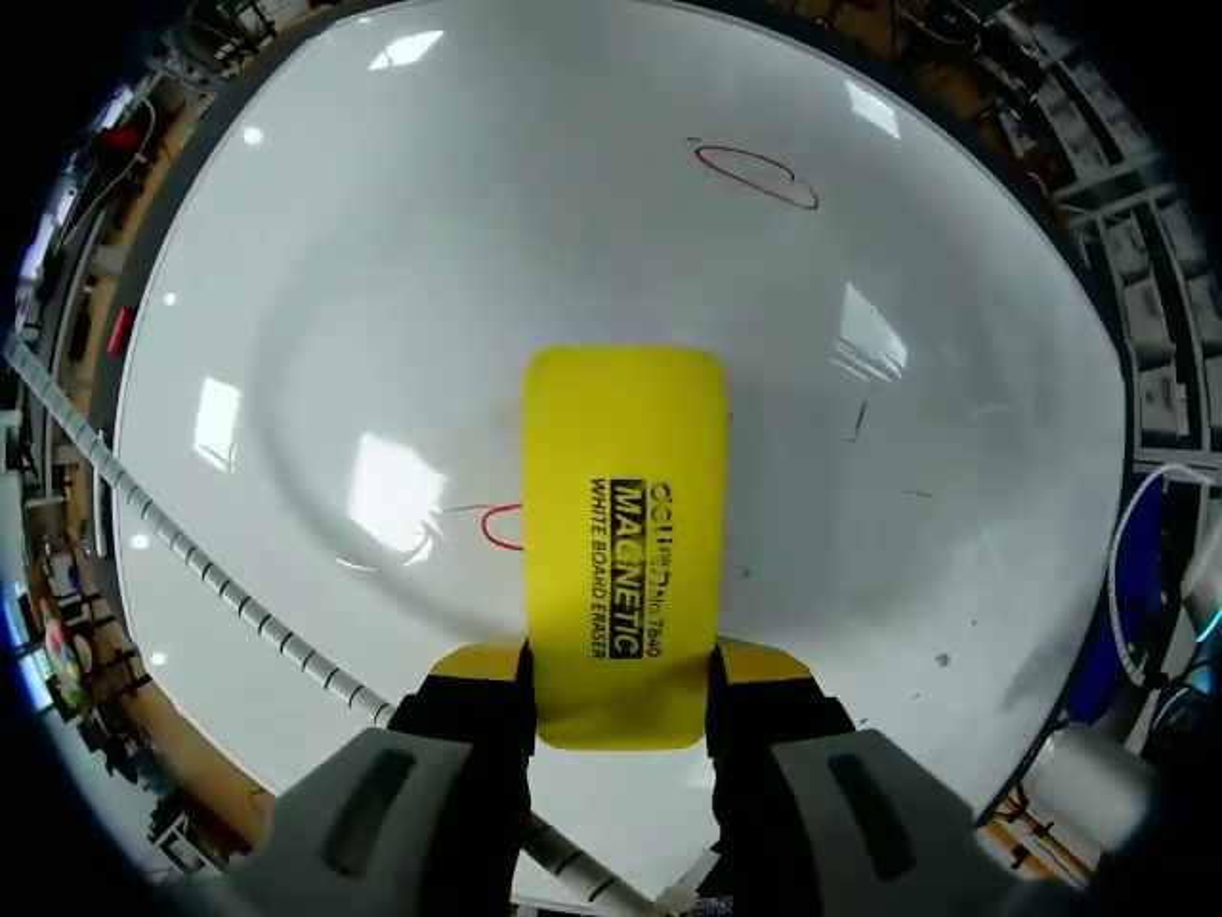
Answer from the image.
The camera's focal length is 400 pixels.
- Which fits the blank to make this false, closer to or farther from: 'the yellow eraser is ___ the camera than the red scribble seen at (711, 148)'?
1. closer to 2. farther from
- 2
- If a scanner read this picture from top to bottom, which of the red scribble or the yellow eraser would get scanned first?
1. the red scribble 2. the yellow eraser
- 1
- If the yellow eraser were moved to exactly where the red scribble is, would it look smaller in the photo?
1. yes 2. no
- 1
